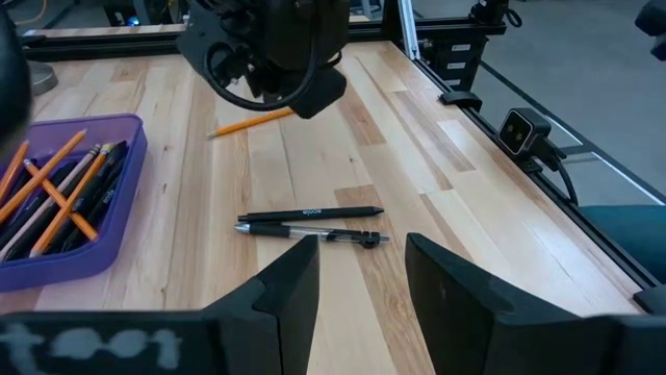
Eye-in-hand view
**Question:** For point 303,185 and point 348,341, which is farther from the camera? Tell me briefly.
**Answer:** Between point 303,185 and point 348,341, the object deeper in the scene is point 303,185.

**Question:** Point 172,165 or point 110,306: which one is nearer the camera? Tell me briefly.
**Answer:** Looking at point 172,165 and point 110,306, the camera sits closer to point 110,306.

